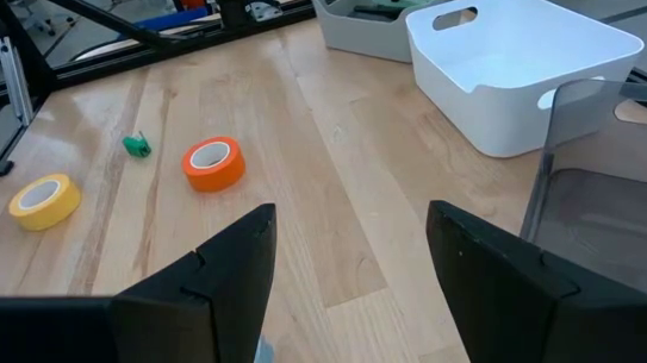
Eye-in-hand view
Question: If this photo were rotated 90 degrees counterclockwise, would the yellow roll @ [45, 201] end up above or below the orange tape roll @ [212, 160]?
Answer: below

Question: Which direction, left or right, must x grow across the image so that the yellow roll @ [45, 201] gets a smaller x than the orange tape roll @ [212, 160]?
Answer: right

